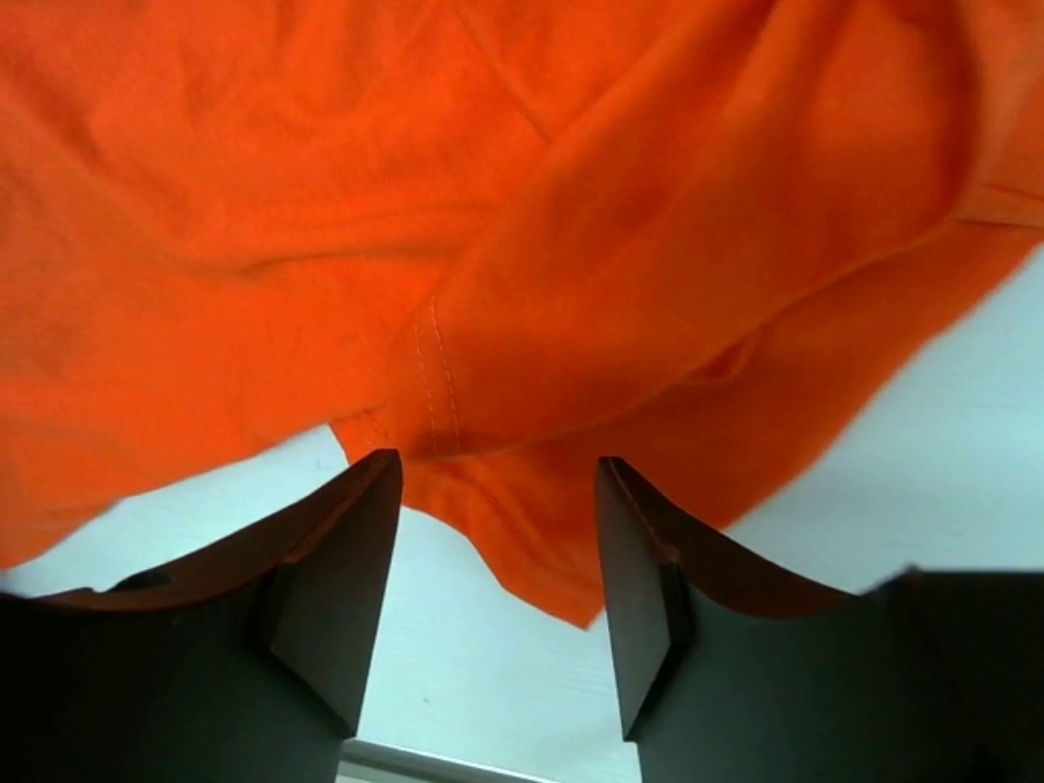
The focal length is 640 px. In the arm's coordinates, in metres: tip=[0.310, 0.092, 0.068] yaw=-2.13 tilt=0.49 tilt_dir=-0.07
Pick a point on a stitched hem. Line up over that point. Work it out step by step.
Stitched hem: at (436, 393)
Going straight down, the gripper lands at: (532, 403)
Offset right in the image ≈ -0.029 m
Offset up in the image ≈ -0.001 m
Image right, in the arm's axes = (cos(yaw), sin(yaw)) = (cos(-2.13), sin(-2.13)) = (-0.531, -0.848)
Image up, in the arm's axes = (-sin(yaw), cos(yaw)) = (0.848, -0.531)
Move = offset right * image right + offset up * image up = -0.029 * (-0.531, -0.848) + (-0.001) * (0.848, -0.531) = (0.015, 0.025) m
Goal = tip + move = (0.310, 0.092) + (0.015, 0.025) = (0.325, 0.117) m
Distance to move = sqrt(0.015^2 + 0.025^2) = 0.029 m
Already lined up (within 0.02 m)? 0.029 >= 0.02, so no
